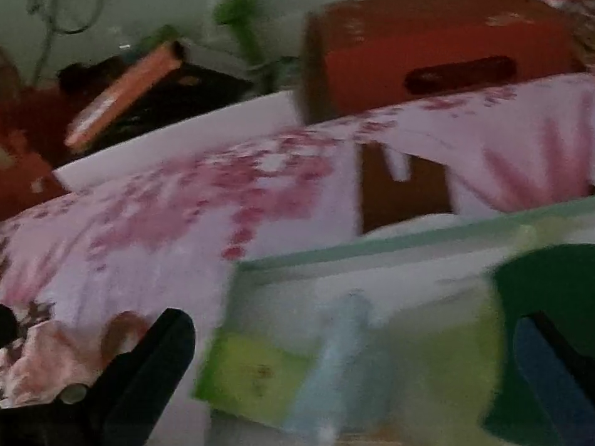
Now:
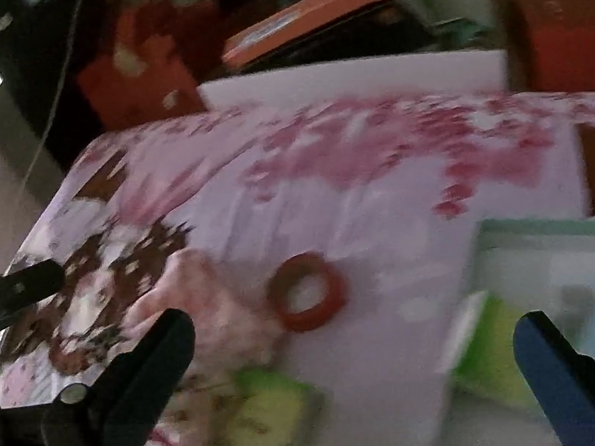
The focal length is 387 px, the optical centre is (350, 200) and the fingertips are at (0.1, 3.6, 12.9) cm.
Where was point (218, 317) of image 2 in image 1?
[64, 374]
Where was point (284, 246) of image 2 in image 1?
[114, 308]
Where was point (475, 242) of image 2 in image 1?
[231, 286]
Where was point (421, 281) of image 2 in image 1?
[207, 323]
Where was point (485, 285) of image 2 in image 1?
[244, 322]
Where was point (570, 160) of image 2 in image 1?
[349, 183]
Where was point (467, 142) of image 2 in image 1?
[255, 186]
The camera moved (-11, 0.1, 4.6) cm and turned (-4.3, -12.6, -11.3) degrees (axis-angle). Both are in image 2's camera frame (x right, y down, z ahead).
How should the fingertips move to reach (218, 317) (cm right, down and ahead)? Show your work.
Match in image 1: (64, 374)
Lens distortion: too large to triangulate
Depth by eye ≈ 23.5 cm
Right of the camera ≈ -8.6 cm
Down from the camera ≈ 7.7 cm
Offset = (right, down, depth) − fingertips = (-8.6, 7.7, 23.5) − (0.1, 3.6, 12.9) = (-8.7, 4.1, 10.6) cm
Between the fingers? no
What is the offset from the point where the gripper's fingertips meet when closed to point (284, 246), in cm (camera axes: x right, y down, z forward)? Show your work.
Match in image 1: (114, 308)
Lens distortion: too large to triangulate
Depth by eye ≈ 30.8 cm
Right of the camera = (x − centre x) × depth ÷ focal length = (284 − 350) × 30.8 ÷ 387 = -5.3 cm
Down from the camera = (y − centre y) × depth ÷ focal length = (246 − 200) × 30.8 ÷ 387 = 3.7 cm
Offset = (right, down, depth) − fingertips = (-5.3, 3.7, 30.8) − (0.1, 3.6, 12.9) = (-5.4, 0.1, 17.9) cm
Between the fingers? no
